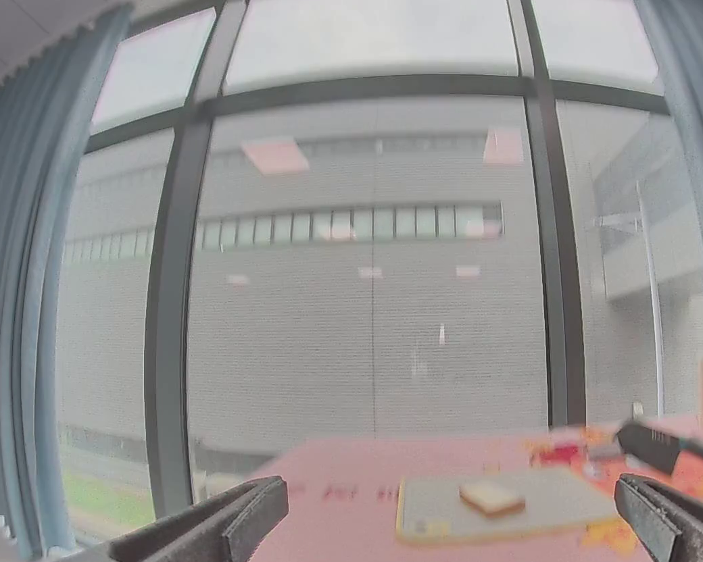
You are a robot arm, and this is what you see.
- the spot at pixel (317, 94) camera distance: 143 cm.
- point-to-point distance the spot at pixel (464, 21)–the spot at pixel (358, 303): 137 cm.
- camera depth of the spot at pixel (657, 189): 104 cm.
